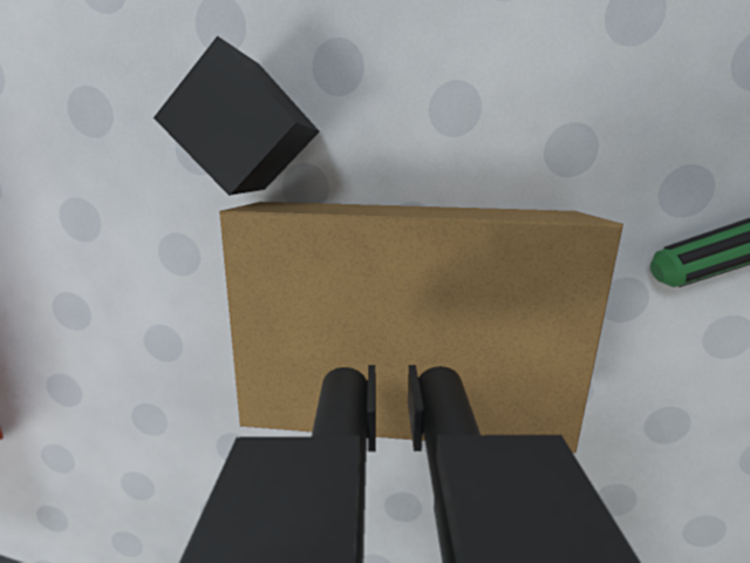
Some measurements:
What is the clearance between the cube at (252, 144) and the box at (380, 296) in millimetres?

Approx. 4mm

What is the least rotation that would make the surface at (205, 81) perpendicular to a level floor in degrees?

Approx. 90 degrees

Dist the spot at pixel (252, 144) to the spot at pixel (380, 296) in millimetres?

Approx. 58mm

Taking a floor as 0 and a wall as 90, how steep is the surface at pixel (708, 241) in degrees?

Approx. 68 degrees

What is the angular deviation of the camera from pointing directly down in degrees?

Approx. 17 degrees

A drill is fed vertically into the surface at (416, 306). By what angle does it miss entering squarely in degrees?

Approx. 0 degrees

